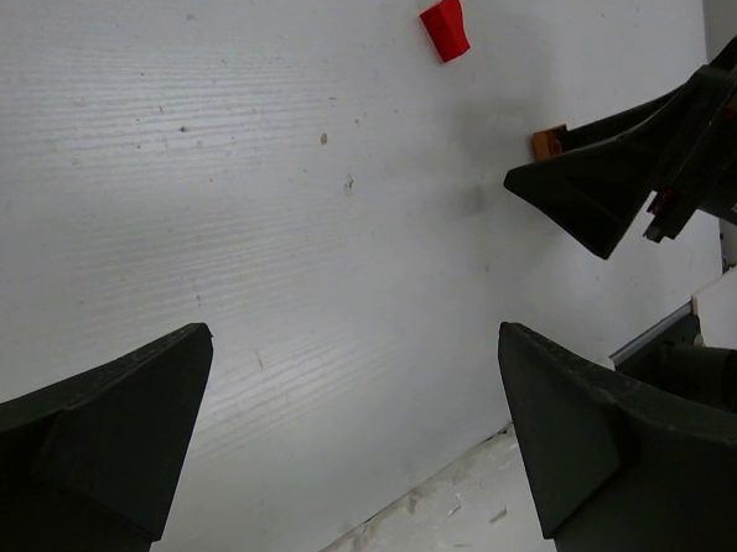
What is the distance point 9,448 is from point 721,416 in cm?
10.7

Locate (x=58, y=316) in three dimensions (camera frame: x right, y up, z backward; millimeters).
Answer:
(-115, -15, -178)

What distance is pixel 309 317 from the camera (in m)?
0.24

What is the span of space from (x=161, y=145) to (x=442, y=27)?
18.0 cm

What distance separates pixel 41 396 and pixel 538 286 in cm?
33.2

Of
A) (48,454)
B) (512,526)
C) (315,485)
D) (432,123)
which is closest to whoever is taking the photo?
(48,454)

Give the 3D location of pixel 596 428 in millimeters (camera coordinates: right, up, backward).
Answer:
(41, -27, -86)

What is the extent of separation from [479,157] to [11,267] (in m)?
0.26

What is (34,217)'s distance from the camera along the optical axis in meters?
0.17

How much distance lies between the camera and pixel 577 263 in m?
0.40

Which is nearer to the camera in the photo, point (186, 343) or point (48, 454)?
point (48, 454)

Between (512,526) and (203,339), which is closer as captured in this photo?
(203,339)

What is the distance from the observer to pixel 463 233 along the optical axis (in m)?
0.31

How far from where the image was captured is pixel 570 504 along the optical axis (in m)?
0.10

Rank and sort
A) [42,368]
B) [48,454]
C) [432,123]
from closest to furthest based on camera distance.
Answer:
1. [48,454]
2. [42,368]
3. [432,123]

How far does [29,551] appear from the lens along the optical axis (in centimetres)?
7.4

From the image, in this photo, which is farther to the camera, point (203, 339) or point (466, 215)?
point (466, 215)

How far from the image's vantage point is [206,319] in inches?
8.34

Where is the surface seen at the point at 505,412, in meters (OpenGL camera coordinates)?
(0.097, -0.097, -0.340)

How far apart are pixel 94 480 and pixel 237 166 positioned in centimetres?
15.8

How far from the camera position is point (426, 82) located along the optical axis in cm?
29.2

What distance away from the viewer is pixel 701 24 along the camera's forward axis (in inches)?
22.16

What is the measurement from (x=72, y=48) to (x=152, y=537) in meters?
0.17
